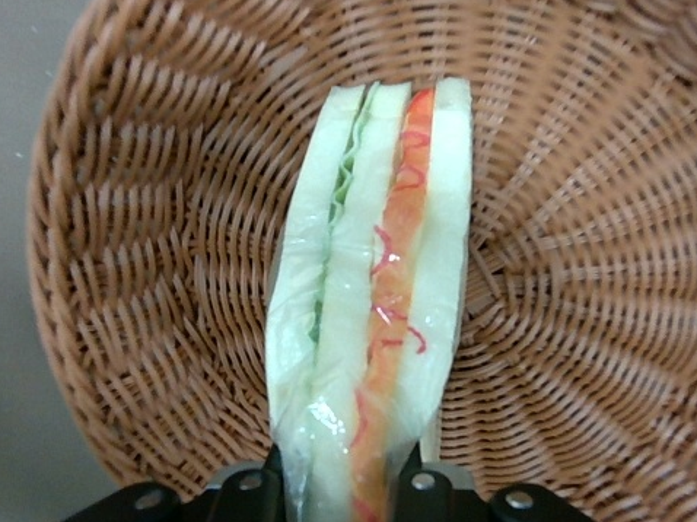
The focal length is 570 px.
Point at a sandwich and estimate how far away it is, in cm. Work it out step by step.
Pixel: (379, 279)
Endpoints: (265, 326), (455, 346)
Span in pixels = √((455 − 265)² + (346 − 326)²) = 191 px
Physical span ≈ 4.7 cm
Distance from the camera = focal length × physical span ÷ span in pixels = 570 × 4.7 ÷ 191 = 14.0 cm
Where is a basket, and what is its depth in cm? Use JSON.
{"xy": [655, 266], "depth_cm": 21.1}
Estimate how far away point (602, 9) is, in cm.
19.4
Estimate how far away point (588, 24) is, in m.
0.199
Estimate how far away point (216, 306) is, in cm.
23.8
